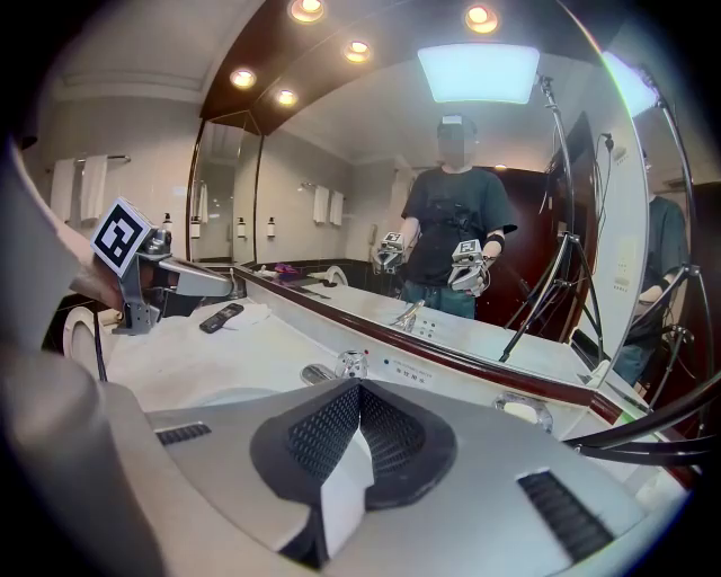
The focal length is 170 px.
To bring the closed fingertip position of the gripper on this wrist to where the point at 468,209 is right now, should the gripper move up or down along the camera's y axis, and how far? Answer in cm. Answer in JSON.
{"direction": "up", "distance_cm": 42.6}

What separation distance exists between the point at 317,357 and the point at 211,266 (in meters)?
1.011

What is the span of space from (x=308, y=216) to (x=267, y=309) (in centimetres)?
126.2

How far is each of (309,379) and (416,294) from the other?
71.6cm

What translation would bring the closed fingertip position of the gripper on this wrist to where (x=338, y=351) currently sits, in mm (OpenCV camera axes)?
(-55, 109, 332)

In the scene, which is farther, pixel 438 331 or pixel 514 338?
pixel 438 331

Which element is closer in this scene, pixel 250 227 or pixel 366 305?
pixel 366 305

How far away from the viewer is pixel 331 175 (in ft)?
5.443

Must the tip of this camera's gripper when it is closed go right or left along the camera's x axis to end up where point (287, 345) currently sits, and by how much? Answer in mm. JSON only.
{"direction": "left", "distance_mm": 209}

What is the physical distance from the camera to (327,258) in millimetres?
1939

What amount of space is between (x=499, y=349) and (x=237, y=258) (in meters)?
1.730

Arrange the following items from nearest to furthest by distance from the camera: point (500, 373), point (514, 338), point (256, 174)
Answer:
point (500, 373)
point (514, 338)
point (256, 174)

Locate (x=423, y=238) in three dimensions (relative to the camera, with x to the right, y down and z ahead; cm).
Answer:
(31.1, -26.4, 81.6)

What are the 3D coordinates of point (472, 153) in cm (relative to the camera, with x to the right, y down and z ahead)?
(54.9, -67.6, 61.9)

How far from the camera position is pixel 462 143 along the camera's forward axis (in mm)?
575

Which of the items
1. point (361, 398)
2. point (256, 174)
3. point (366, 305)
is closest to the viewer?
point (361, 398)

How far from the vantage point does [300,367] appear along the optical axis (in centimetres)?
38.3

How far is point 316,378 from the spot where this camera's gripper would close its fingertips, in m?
0.301

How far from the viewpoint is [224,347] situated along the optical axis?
398 millimetres

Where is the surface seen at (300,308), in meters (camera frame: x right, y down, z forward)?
(-0.190, 0.055, 0.509)

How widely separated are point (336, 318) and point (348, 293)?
0.648 meters

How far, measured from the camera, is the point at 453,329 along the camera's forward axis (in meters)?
0.649

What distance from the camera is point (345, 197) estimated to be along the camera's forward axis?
1866 millimetres

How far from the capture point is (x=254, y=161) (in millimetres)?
1051

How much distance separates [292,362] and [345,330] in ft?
0.527

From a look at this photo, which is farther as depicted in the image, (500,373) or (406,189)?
(406,189)

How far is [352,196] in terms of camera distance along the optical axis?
1.931 meters
